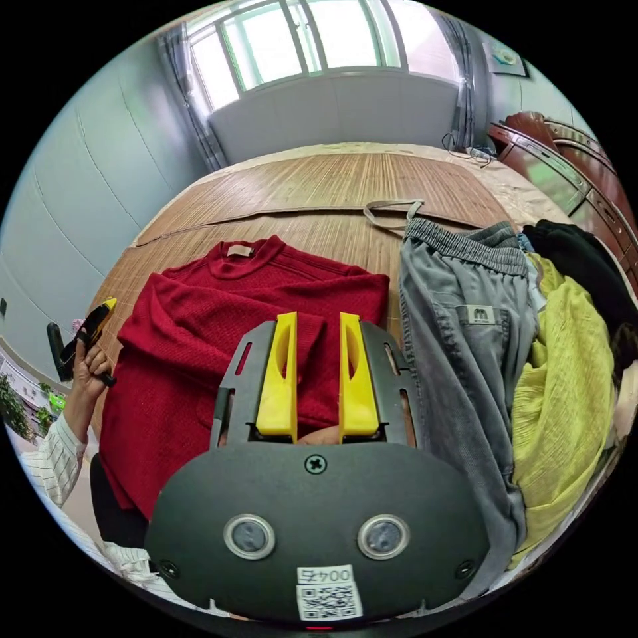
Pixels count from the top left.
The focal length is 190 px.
- depth check: point (484,372) vs point (182,325), which is farther
- Point (182,325) is the more distant one.
- Is distance camera to point (413,325) smaller than 5 inches? True or false?
- false
- Work out which of point (250,319) and point (325,362) is closer to the camera.
- The closer one is point (325,362).
- Please report the distance between the lens and point (322,330).
- 10.0 inches.
- depth from camera for point (318,404)
- Roughly 8.3 inches from the viewpoint.
